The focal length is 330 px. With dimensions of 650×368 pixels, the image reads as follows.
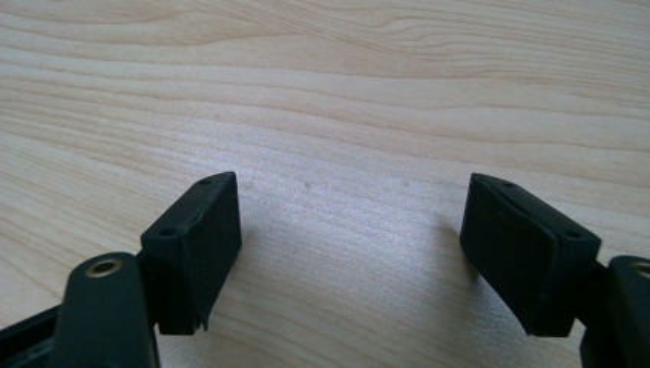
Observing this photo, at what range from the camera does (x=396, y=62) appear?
0.142m

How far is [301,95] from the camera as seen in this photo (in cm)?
13.2

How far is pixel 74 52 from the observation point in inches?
5.67

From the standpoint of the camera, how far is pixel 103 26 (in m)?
0.152

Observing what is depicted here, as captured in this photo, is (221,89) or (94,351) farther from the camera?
(221,89)

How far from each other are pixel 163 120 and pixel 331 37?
0.262 ft

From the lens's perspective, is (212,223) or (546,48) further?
(546,48)

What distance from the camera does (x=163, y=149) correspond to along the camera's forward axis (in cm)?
12.0

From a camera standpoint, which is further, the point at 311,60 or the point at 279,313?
the point at 311,60

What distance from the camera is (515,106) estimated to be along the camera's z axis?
130 millimetres

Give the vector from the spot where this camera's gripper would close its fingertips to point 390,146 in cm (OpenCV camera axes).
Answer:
(1.5, -2.0, 0.8)

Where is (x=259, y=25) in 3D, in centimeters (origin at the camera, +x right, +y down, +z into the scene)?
(-3.0, -7.3, 15.3)

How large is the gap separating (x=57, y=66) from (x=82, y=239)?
85mm

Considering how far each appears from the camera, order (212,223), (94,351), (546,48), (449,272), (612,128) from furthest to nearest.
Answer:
(546,48), (612,128), (449,272), (212,223), (94,351)

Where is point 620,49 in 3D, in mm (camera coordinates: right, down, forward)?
(130, -59, 146)

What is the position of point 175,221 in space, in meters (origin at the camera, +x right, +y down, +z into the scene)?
(-0.030, 0.008, 0.067)

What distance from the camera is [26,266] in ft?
0.327

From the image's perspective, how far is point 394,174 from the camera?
115 millimetres

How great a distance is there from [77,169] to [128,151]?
18 mm

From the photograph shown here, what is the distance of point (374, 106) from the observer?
130 mm

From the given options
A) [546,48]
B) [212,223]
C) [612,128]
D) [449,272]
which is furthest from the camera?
[546,48]

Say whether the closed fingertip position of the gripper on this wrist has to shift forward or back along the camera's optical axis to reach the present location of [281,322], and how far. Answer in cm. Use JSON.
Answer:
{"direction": "back", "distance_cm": 2.0}

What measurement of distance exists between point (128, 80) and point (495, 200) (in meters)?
0.142

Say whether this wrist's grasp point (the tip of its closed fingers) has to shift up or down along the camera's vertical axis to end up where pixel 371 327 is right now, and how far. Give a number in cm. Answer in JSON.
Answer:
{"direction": "down", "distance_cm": 3.3}

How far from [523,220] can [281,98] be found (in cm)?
9.5

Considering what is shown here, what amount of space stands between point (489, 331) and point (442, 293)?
0.051ft

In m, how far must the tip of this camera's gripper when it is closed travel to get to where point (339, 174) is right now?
0.011
